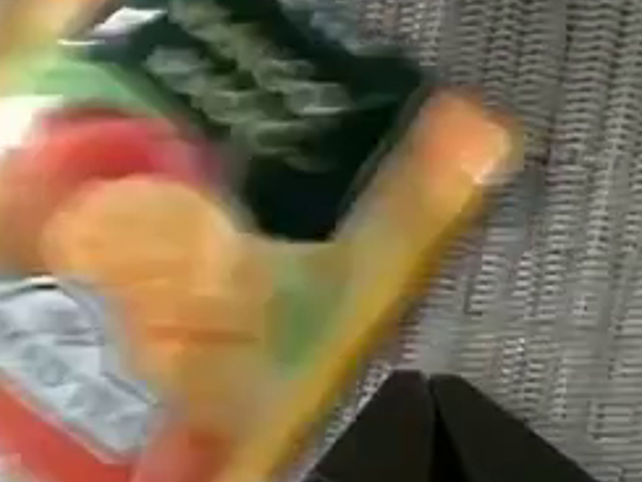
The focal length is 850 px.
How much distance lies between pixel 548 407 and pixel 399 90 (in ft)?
0.144

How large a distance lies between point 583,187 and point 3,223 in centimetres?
7.4

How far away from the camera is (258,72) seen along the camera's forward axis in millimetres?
107

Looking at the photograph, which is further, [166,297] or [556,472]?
[166,297]

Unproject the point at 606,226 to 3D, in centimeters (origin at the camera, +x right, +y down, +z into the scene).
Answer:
(3.5, -0.2, 10.3)

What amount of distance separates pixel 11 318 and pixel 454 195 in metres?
0.060

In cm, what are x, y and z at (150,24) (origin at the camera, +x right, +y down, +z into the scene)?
(-2.1, -2.7, 10.8)

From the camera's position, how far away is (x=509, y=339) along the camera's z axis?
10.5cm

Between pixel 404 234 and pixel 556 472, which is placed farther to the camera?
pixel 404 234

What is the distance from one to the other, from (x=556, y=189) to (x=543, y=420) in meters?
0.029

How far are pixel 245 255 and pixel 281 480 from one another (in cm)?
3.0

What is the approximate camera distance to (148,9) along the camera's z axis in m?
0.108

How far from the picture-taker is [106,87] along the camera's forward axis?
109mm

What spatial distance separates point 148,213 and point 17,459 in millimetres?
38

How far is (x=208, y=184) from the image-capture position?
0.355 ft

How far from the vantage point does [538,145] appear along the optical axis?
0.104m

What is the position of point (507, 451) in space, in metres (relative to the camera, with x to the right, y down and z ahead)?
(0.018, 0.021, 0.081)

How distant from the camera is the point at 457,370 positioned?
107 millimetres

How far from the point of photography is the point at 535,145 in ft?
0.340

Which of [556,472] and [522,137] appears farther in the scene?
[522,137]

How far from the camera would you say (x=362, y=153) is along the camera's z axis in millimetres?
105
